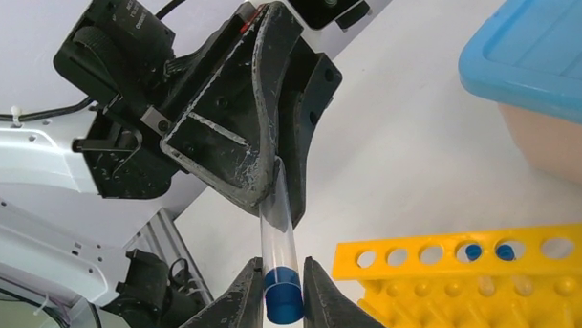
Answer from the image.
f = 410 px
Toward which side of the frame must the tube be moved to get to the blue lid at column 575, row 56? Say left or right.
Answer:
right
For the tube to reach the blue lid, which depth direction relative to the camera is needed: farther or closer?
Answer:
farther
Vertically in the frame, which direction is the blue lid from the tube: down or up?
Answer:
up
